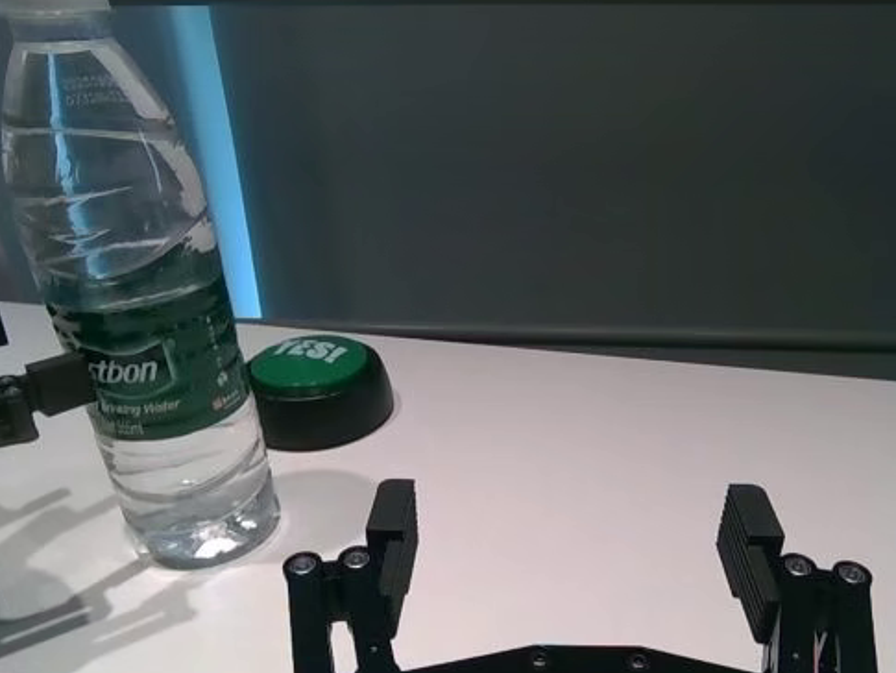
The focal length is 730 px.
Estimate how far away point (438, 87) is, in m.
0.71
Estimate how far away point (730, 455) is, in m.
0.39
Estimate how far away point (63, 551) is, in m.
0.32
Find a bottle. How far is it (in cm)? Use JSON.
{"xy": [139, 294], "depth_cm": 25.3}
